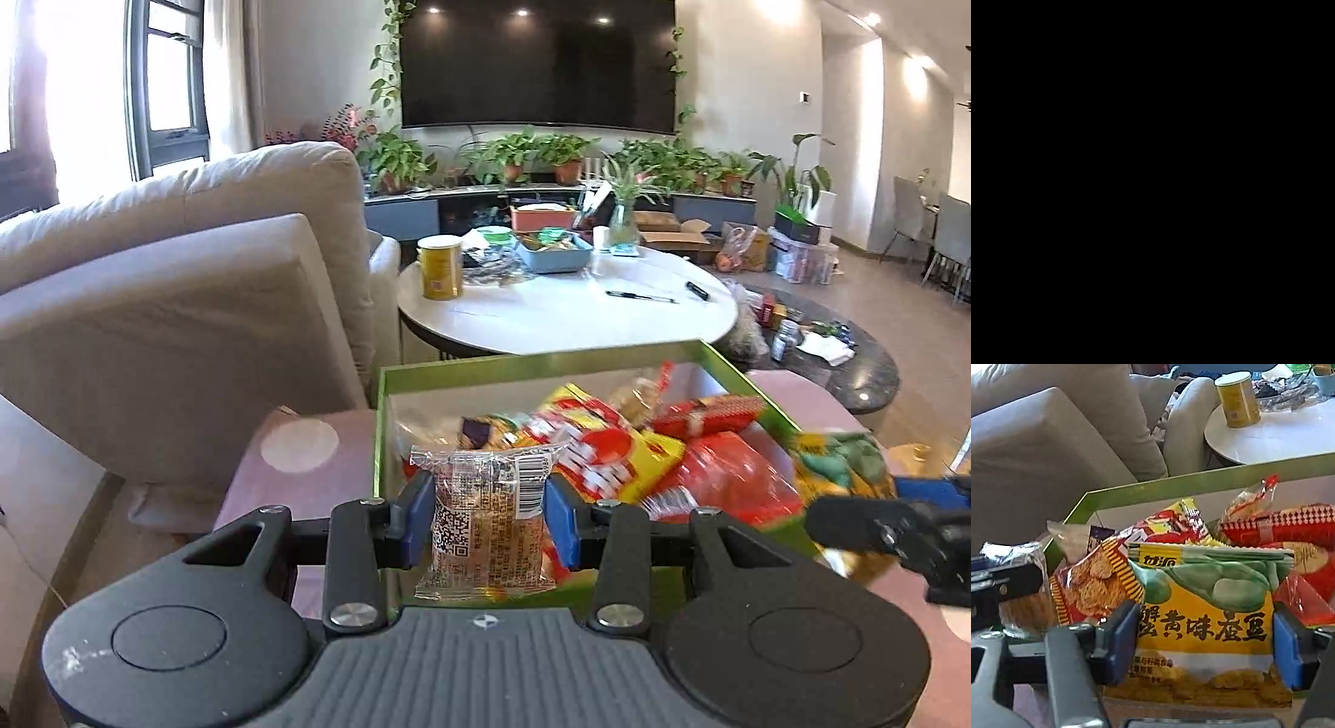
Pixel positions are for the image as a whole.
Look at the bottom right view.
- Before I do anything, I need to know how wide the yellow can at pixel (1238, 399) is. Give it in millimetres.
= 80
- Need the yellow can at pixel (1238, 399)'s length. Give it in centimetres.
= 12.8
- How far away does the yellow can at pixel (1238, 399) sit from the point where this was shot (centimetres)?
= 90.4
